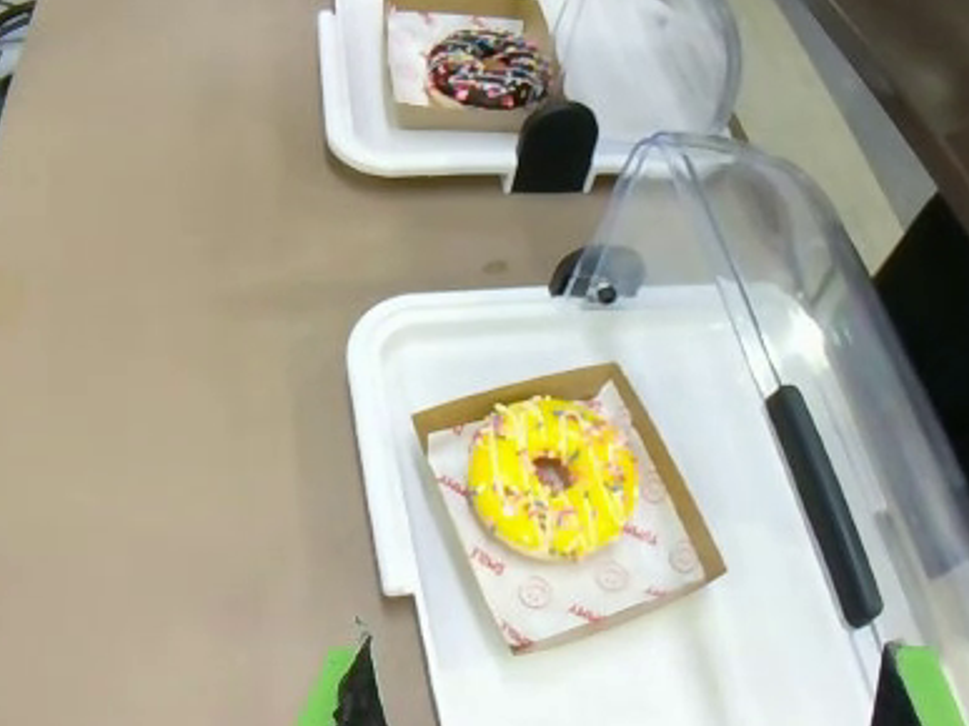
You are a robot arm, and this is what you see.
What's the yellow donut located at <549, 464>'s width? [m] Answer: 0.091 metres
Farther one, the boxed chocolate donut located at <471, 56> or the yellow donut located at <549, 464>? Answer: the boxed chocolate donut
